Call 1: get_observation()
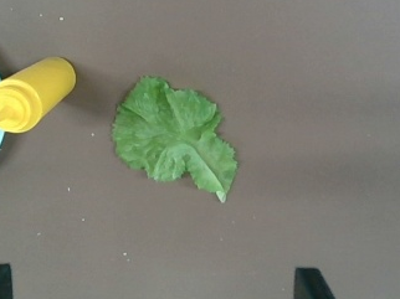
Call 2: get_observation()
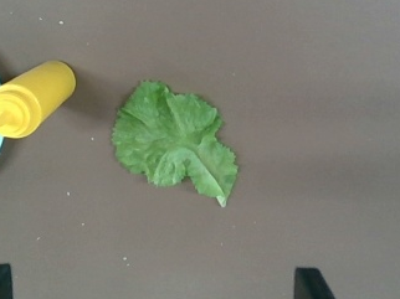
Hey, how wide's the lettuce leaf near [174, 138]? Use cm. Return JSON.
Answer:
{"estimate_cm": 14.9}
